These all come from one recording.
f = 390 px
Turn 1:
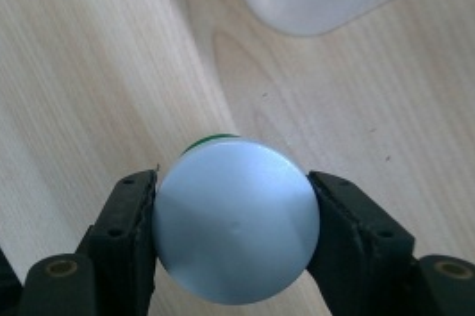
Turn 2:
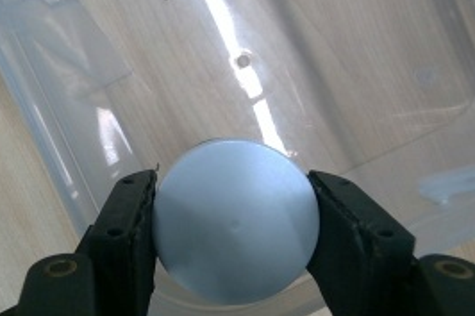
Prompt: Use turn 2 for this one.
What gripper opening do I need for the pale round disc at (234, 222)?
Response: 1.5 inches.

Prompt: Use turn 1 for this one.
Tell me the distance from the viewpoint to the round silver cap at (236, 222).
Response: 3.3 inches.

